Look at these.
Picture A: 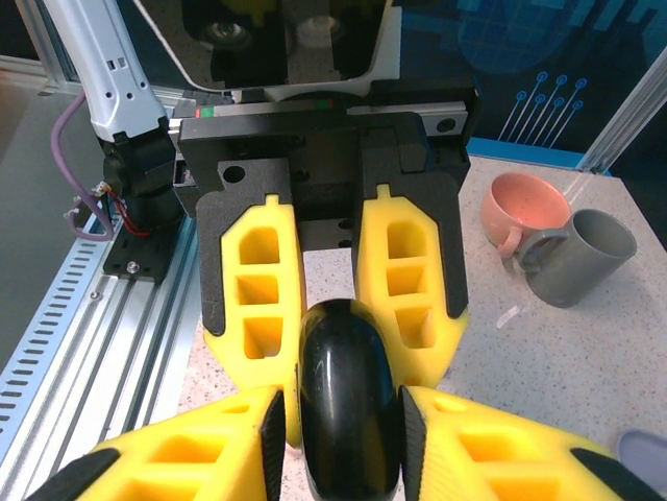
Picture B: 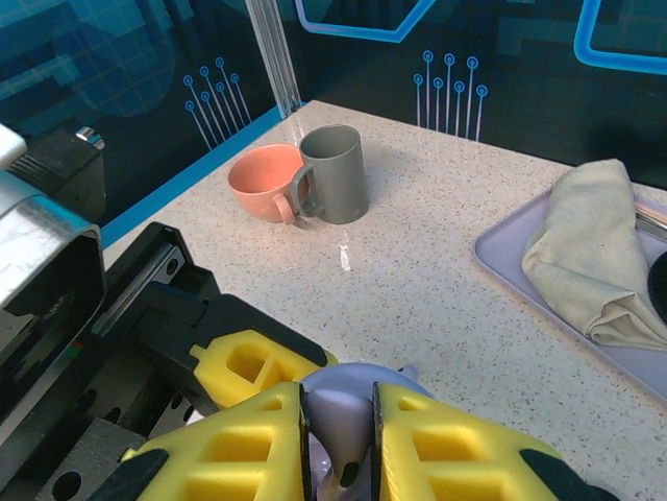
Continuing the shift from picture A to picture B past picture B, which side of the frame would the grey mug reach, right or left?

Left

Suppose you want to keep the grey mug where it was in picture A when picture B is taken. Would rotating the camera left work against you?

No

